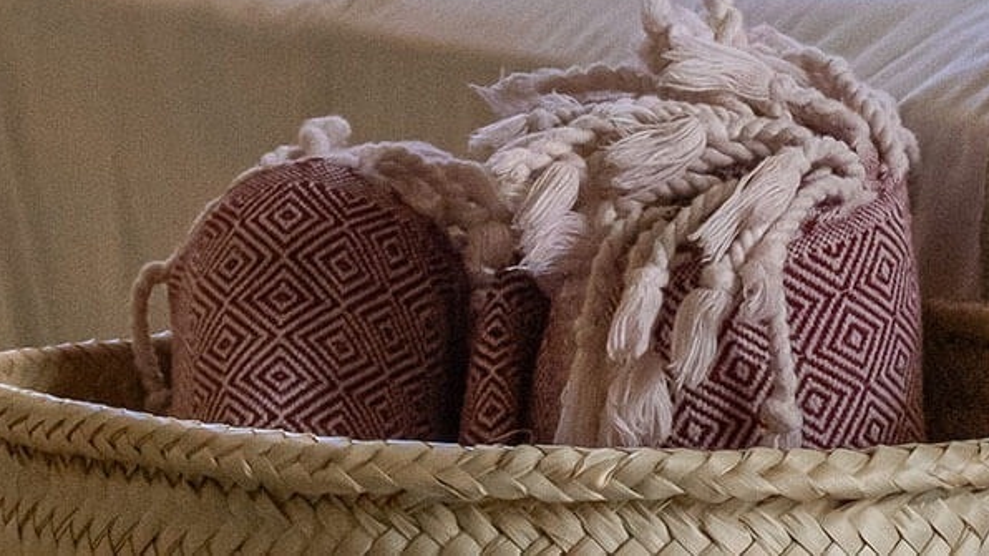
At what distance from the camera does pixel (254, 2) appear? No need to be exact. Spell it out. Five feet.
What's the depth of the rolled maroon towel located at (324, 294) in this frame? No need to be exact. Spell it out. Four feet.
The woven basket located at (560, 498) is it farther from camera than pixel (188, 107)? Answer yes or no. No.
